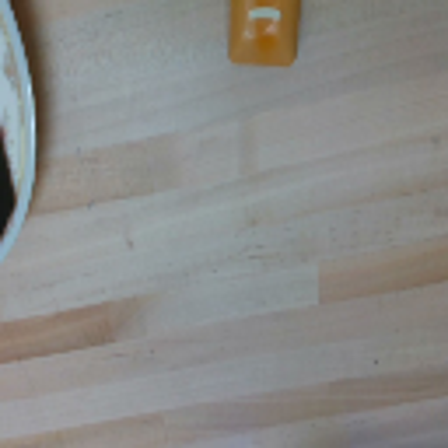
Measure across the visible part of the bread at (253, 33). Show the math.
Actual size ≈ 4.4 cm
Endpoints: (229, 33), (295, 33)
Size in the image = 295 - 229 = 66 px
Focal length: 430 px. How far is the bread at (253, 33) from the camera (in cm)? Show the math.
Depth = focal length × actual size / size in the image = 430 × 4.4 / 66 = 28.7 cm
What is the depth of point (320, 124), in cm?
32.6
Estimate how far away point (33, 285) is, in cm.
36.8
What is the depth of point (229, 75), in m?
0.311
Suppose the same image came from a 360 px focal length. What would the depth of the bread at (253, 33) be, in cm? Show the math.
Depth = focal length × actual size / size in the image = 360 × 4.4 / 66 = 24.0 cm
